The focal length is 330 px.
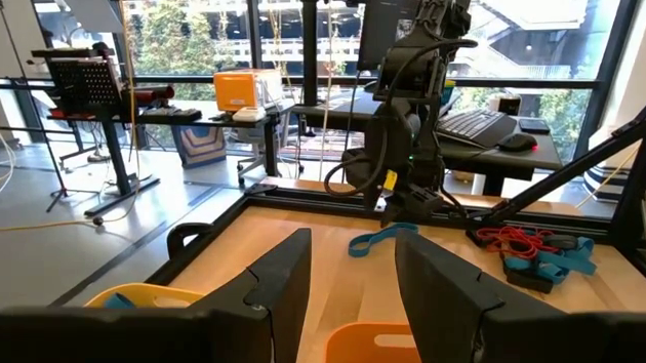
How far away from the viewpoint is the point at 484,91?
122.06 inches

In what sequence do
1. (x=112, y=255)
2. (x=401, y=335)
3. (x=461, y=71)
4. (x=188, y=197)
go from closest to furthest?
(x=401, y=335)
(x=112, y=255)
(x=188, y=197)
(x=461, y=71)

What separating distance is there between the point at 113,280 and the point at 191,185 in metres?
1.329

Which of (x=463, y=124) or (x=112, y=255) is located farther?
(x=112, y=255)

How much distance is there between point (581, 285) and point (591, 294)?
20mm

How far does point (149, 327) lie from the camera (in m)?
0.035

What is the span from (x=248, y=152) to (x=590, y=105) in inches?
131.26

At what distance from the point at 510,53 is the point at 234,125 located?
258.8 centimetres

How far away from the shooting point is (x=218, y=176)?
3.219 metres

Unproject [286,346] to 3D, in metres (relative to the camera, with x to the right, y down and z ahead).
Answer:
(-0.008, 0.035, 0.071)

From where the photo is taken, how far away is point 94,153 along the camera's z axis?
349.7 centimetres

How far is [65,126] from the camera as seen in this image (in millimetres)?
3506

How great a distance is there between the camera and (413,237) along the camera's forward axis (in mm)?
97

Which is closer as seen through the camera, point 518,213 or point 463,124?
point 518,213

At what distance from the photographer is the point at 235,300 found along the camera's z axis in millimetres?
60

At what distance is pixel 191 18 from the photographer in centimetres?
335.1

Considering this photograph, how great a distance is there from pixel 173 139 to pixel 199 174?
68.0 centimetres

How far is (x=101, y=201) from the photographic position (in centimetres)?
273.2

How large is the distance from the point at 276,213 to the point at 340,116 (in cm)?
42.9

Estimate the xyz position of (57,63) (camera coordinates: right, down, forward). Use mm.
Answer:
(-1649, -737, 2066)

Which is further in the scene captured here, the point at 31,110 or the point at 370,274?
the point at 31,110

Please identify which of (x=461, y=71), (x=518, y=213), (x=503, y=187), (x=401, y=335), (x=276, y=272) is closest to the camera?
(x=276, y=272)

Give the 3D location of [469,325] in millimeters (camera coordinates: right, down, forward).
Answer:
(27, 27, 61)
